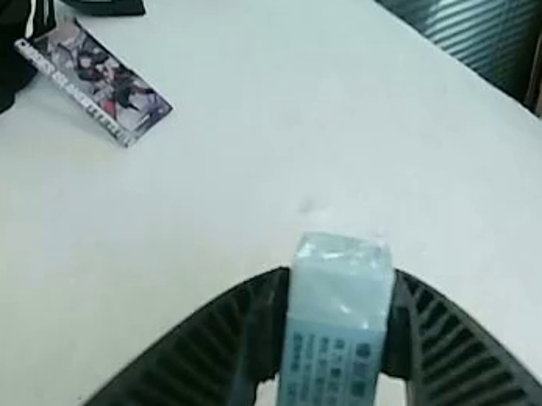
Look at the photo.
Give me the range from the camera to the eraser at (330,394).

~12.6 centimetres

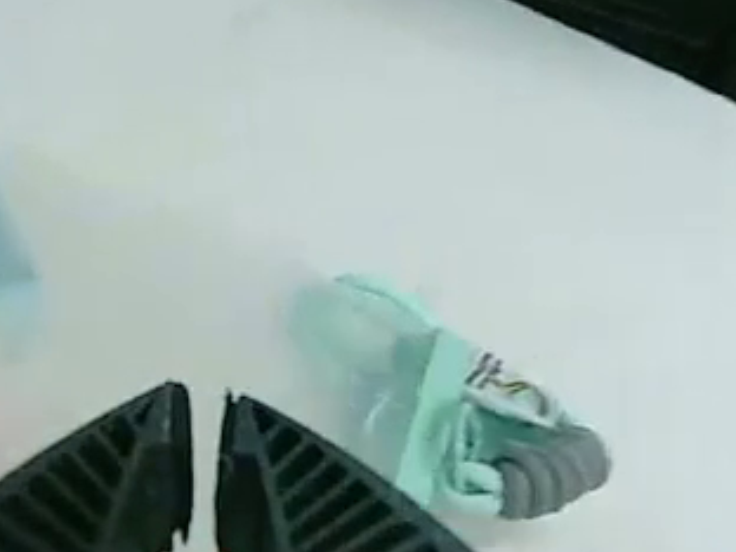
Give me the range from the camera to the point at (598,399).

~32.1 centimetres

